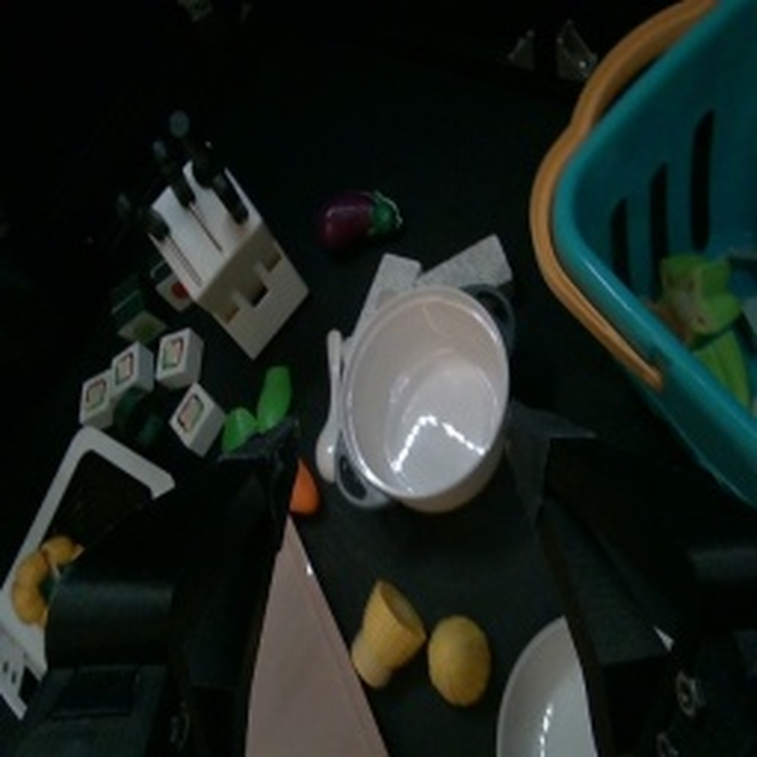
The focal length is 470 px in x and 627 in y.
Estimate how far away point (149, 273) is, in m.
0.510
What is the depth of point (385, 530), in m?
0.351
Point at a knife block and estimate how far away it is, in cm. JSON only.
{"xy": [232, 261], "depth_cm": 36.0}
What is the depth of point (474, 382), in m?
0.347
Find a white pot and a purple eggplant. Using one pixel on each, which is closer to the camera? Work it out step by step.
White pot: at (430, 400), depth ≈ 36.5 cm
Purple eggplant: at (359, 214), depth ≈ 42.9 cm
Depths: 36.5 < 42.9
Closer to the camera: white pot
